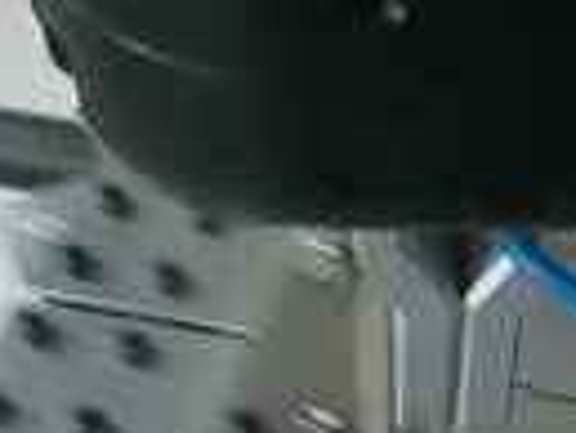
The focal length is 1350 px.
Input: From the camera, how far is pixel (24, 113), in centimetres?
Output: About 51.6 cm from the camera.
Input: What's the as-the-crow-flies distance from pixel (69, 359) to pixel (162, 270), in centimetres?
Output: That's roughly 4.3 cm.
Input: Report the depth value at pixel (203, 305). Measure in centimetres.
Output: About 39.5 cm.
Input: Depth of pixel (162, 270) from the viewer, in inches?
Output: It's roughly 16.1 in from the lens.
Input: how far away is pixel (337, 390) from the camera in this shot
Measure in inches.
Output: The depth is 14.3 in.
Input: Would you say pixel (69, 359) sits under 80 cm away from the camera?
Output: yep
